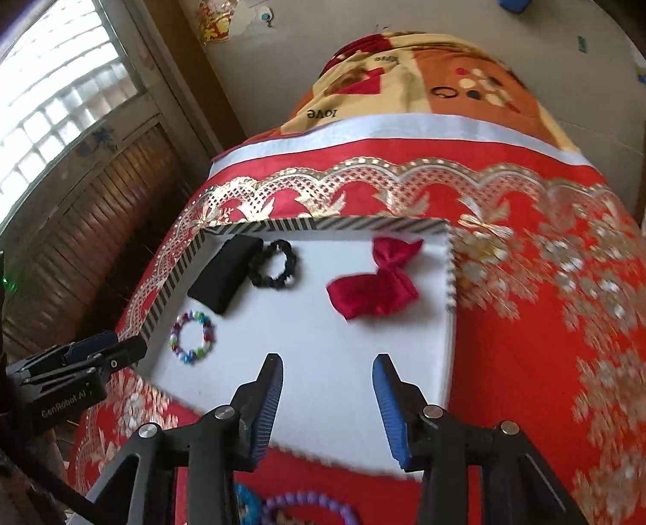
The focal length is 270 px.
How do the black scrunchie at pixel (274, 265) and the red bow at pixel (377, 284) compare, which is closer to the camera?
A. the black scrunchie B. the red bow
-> B. the red bow
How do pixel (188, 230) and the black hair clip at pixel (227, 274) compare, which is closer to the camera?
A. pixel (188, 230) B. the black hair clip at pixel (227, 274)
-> B. the black hair clip at pixel (227, 274)
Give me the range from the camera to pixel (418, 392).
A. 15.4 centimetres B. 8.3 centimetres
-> B. 8.3 centimetres
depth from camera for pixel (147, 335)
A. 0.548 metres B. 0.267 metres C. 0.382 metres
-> B. 0.267 metres
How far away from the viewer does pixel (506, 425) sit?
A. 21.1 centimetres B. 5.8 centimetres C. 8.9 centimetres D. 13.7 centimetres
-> B. 5.8 centimetres
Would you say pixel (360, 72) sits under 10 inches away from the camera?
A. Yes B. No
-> B. No
